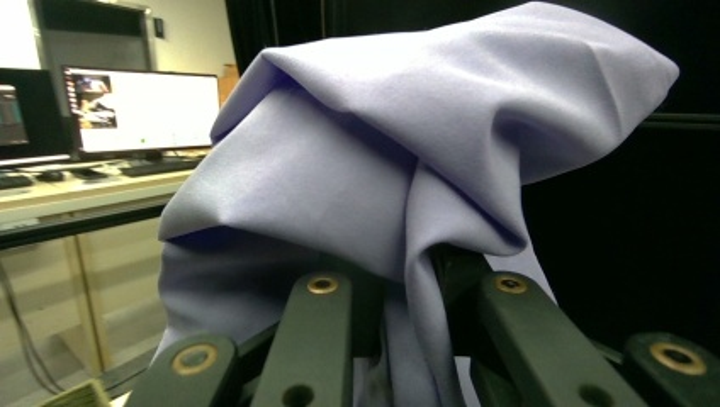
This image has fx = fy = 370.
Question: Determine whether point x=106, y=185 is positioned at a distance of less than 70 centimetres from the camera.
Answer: No

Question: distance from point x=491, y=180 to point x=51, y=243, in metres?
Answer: 1.591 metres

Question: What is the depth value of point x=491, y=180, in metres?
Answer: 0.077 metres

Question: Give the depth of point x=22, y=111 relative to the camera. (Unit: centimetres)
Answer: 138.2 centimetres

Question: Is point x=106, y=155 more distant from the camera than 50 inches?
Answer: Yes

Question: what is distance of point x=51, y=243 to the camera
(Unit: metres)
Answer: 1.242 metres

